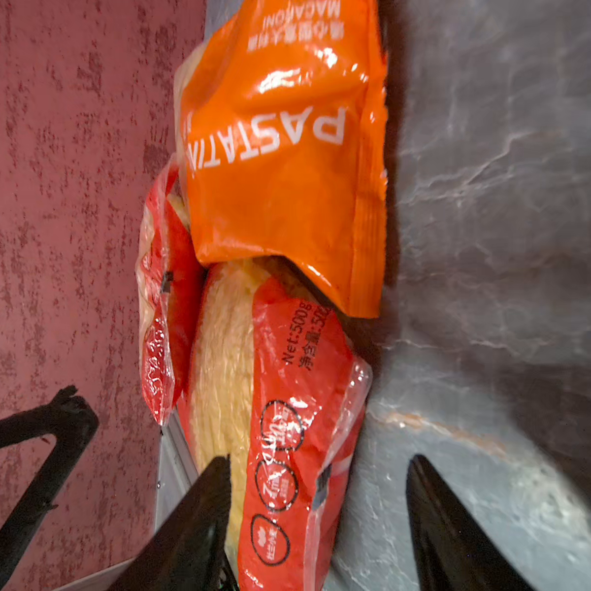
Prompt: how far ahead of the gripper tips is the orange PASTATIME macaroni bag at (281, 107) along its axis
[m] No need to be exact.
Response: About 0.10 m

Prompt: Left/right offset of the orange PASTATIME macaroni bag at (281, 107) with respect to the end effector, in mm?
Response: Left 12 mm

